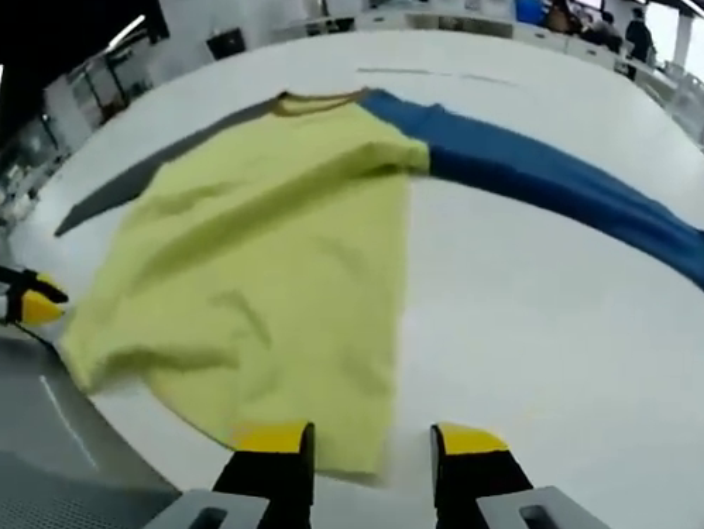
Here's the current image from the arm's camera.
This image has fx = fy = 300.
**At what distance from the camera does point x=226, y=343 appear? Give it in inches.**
6.0 in

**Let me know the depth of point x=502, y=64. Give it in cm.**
44.5 cm

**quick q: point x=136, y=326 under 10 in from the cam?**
yes

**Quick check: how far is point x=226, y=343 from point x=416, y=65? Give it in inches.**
20.5 in

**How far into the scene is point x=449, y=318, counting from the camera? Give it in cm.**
14.5 cm

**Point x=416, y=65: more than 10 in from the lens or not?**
yes

